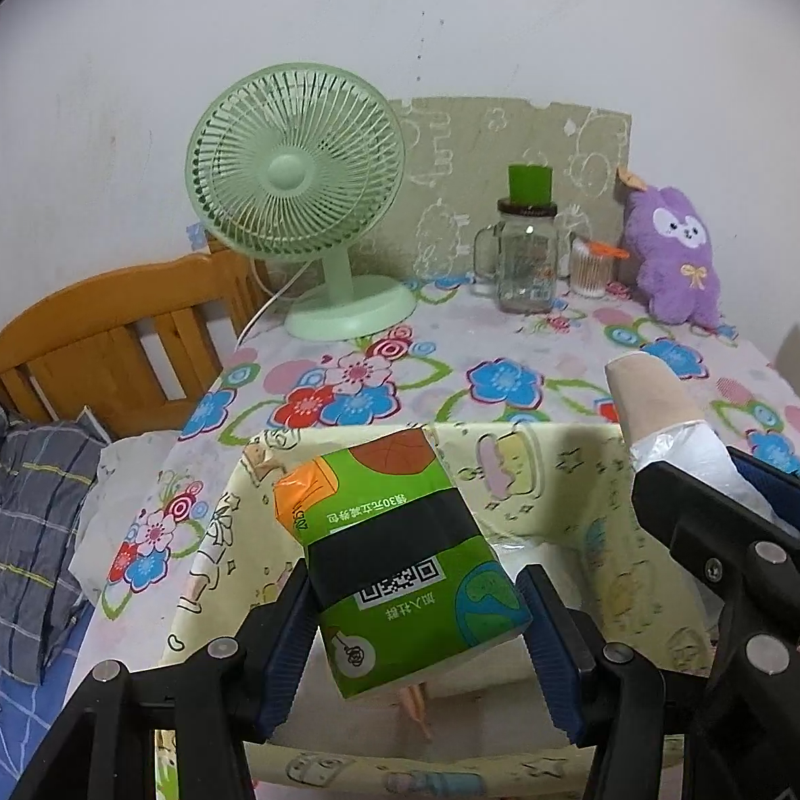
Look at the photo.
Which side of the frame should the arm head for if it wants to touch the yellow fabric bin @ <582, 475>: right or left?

right

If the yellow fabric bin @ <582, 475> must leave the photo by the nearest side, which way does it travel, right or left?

right

